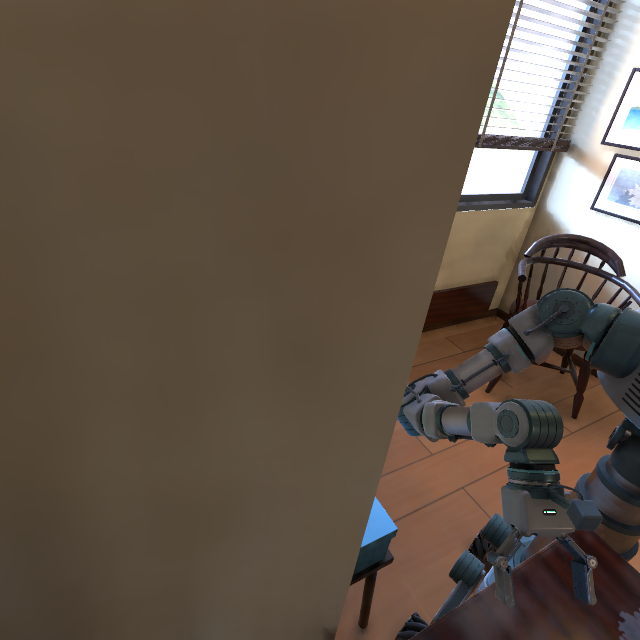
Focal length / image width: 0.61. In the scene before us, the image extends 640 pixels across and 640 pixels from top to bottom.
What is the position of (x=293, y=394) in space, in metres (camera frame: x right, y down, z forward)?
(-0.019, 0.054, 0.292)

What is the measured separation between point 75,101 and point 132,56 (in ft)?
0.090

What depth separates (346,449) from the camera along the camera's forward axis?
1.191ft

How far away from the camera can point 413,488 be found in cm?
170.1

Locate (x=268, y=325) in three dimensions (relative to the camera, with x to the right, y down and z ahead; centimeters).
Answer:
(-3.2, 0.3, 24.9)

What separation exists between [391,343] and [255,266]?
14.0 cm

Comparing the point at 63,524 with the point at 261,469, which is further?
the point at 261,469

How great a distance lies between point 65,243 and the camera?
174mm

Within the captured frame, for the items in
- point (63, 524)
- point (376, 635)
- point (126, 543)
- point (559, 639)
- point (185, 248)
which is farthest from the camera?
point (376, 635)

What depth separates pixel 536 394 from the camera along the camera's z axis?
7.714 ft

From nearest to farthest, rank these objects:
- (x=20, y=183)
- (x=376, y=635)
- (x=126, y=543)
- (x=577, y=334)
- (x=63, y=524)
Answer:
1. (x=20, y=183)
2. (x=63, y=524)
3. (x=126, y=543)
4. (x=577, y=334)
5. (x=376, y=635)

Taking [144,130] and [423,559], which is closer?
[144,130]

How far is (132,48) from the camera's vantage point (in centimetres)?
15.2

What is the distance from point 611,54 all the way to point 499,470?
7.659 feet

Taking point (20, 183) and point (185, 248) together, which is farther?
point (185, 248)

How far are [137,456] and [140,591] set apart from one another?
153 millimetres

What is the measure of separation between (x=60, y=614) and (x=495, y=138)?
249.0cm

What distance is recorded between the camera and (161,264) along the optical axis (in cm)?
19.8

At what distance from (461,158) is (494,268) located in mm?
2863

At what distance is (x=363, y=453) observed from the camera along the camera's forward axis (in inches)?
14.98

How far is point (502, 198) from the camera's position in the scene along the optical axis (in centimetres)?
263.2

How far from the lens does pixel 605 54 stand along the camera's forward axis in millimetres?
2254

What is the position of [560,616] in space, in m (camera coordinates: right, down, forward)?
(0.375, 0.462, 0.626)
